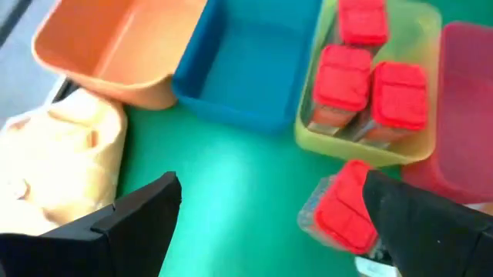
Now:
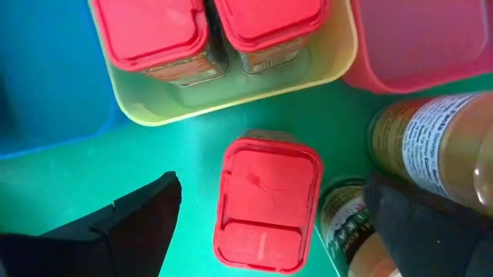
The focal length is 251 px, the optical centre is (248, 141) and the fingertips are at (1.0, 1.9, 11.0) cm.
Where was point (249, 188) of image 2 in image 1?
[353, 185]
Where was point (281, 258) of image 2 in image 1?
[356, 237]
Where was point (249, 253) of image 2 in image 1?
[339, 225]
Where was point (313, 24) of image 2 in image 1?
[417, 127]
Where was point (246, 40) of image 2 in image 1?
[383, 117]
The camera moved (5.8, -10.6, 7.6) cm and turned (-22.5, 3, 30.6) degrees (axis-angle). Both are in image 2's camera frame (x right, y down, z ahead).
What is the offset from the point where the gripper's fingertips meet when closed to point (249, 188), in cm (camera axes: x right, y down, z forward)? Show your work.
Match in image 1: (353, 185)
Lens distortion: small
With the camera's turn undone = (353, 185) rotated by (22.5, -3, -30.6) degrees = (325, 31)
Disparity in y = 31 - 188 = -157 px
Pixels from centre = 31 - 141 = -110 px
Depth = (focal length × move down - pixels from centre × move ahead) / disparity = (251 × (-10.6) - (-110) × 7.6) / (-157) = (-2660.6 - (-836)) / (-157) = -1824.6 / (-157) = 11.6 cm
Right of the camera = (x - centre x) × depth / focal length = (249 - 248) × 11.6 / 251 = 0.0 cm
Down from the camera = (y - centre y) × depth / focal length = (188 - 141) × 11.6 / 251 = 2.2 cm
Offset = (right, down, depth) - fingertips = (0.0, 2.2, 11.6) - (1.0, 1.9, 11.0) = (-1.0, 0.3, 0.6) cm
Between the fingers? yes
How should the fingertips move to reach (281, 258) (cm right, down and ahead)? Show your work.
Match in image 1: (356, 237)
Lens distortion: small
With the camera's turn undone = (356, 237) rotated by (22.5, -3, -30.6) degrees = (346, 77)
Disparity in y = 77 - 258 = -181 px
Pixels from centre = 77 - 141 = -64 px
Depth = (focal length × move down - pixels from centre × move ahead) / disparity = (251 × (-10.6) - (-64) × 7.6) / (-181) = (-2660.6 - (-486.4)) / (-181) = -2174.2 / (-181) = 12.0 cm
Right of the camera = (x - centre x) × depth / focal length = (281 - 248) × 12.0 / 251 = 1.6 cm
Down from the camera = (y - centre y) × depth / focal length = (258 - 141) × 12.0 / 251 = 5.6 cm
Offset = (right, down, depth) - fingertips = (1.6, 5.6, 12.0) - (1.0, 1.9, 11.0) = (0.6, 3.7, 1.0) cm
Between the fingers? no
